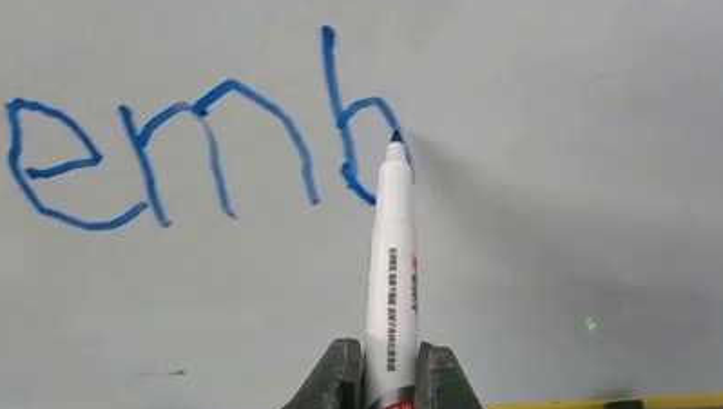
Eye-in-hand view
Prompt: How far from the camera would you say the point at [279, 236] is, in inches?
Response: That's 8.9 in.

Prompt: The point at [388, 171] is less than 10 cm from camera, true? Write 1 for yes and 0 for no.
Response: 0

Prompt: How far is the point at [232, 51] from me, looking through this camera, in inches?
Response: About 7.6 in.

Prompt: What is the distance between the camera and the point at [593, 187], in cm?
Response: 21.2 cm or so.

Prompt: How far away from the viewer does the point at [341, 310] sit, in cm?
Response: Approximately 24.1 cm.

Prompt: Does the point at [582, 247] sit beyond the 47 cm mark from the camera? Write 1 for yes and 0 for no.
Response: 0

